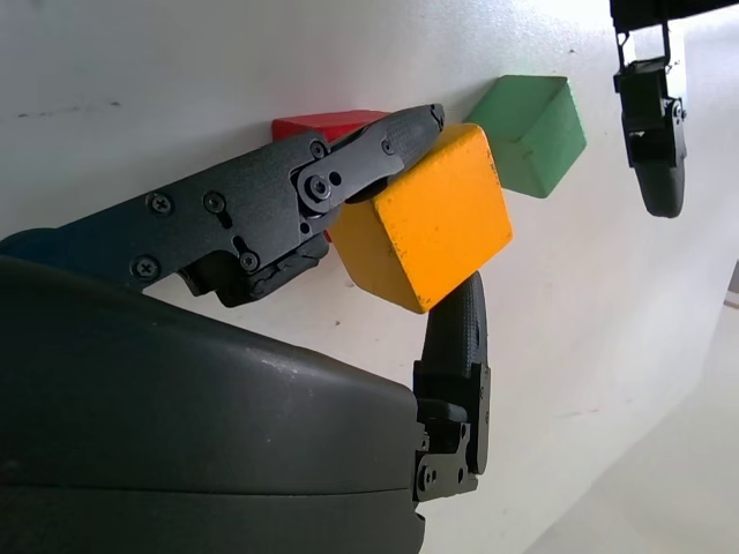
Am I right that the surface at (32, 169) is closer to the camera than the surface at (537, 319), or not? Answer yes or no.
Yes

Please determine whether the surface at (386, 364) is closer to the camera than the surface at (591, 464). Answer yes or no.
Yes

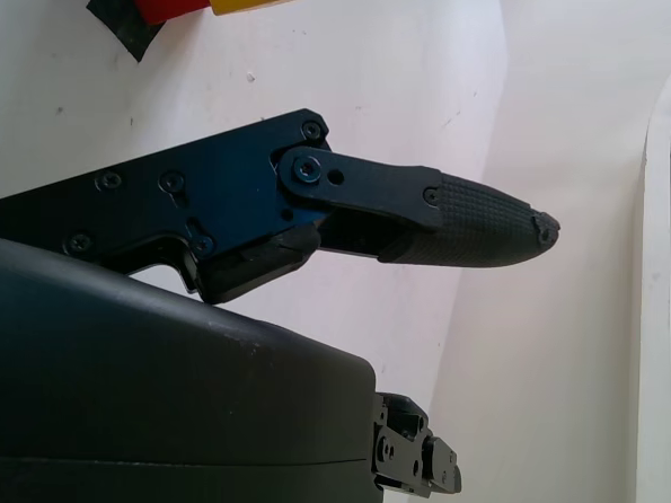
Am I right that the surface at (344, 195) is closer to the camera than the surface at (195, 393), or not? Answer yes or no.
No

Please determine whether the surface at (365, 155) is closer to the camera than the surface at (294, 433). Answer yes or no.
No

